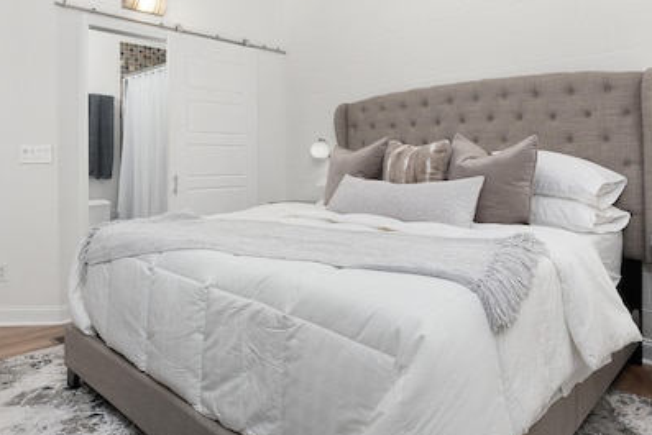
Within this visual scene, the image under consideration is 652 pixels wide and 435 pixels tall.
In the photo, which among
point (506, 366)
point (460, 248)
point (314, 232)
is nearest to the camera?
point (506, 366)

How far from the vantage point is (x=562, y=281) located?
1.61 meters

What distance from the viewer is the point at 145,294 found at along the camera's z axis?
1873mm

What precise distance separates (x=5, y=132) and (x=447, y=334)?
3413 millimetres

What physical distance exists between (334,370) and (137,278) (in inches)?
40.6

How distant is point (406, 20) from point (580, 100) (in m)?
1.43

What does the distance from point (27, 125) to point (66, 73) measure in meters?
0.43

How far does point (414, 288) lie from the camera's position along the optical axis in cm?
123

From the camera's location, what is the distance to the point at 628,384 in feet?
7.84

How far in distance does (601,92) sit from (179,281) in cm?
225

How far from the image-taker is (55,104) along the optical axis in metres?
3.43

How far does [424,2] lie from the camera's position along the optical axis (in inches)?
133

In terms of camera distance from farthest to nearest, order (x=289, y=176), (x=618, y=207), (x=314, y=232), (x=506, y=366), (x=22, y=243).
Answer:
(x=289, y=176) → (x=22, y=243) → (x=618, y=207) → (x=314, y=232) → (x=506, y=366)

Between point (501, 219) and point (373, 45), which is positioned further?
point (373, 45)

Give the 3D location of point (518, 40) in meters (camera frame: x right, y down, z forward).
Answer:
(1.17, -1.08, 2.94)

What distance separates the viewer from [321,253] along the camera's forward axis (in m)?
1.60

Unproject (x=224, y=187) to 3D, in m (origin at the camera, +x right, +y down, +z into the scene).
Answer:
(-0.83, -0.26, 4.23)

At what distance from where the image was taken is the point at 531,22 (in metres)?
2.87

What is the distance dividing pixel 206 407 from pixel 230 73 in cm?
316

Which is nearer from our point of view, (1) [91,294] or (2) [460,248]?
(2) [460,248]

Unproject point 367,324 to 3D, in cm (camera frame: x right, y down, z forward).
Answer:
(9, 23, 115)

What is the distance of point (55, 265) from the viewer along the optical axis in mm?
3526

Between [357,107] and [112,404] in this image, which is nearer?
[112,404]
